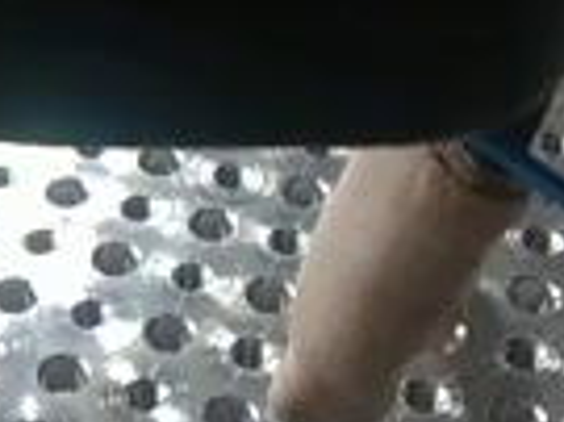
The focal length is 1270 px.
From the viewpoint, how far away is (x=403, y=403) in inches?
8.16

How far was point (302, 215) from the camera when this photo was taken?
0.780 feet

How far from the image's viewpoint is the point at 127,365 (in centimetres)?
20.7

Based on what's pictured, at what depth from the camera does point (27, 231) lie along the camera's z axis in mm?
228

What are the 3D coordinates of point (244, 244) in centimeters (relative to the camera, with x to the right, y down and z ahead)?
(-0.7, 0.6, 23.1)

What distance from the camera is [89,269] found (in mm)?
222

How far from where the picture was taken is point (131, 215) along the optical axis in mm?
234

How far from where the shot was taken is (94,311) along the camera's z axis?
215mm

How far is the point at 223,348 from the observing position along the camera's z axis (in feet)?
0.696

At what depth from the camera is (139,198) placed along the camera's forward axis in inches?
9.35

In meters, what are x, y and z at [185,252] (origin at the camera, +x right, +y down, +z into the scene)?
(-0.017, 0.007, 0.228)

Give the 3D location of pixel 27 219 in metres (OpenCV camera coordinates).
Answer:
(-0.047, 0.001, 0.230)
